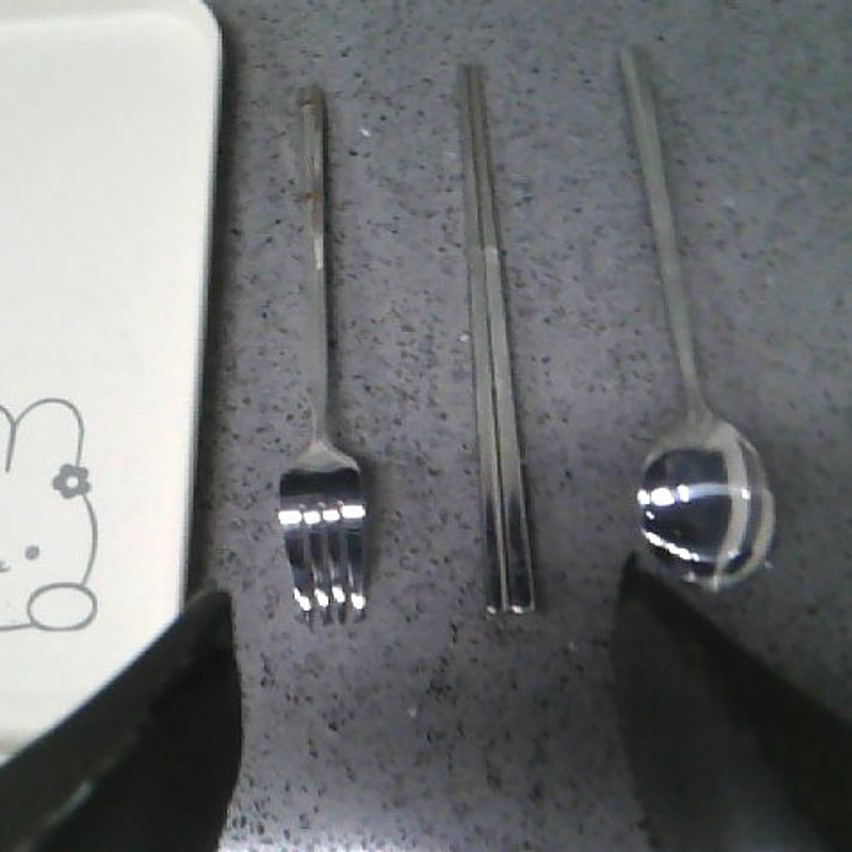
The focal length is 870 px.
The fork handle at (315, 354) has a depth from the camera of 28.1 cm.
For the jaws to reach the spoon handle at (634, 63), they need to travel 7.3 cm to the right, 7.5 cm up and 23.0 cm forward.
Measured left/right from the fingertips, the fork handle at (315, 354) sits 3.5 cm to the left.
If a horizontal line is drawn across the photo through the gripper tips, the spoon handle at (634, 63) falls above it.
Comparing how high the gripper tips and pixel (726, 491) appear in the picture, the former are lower.
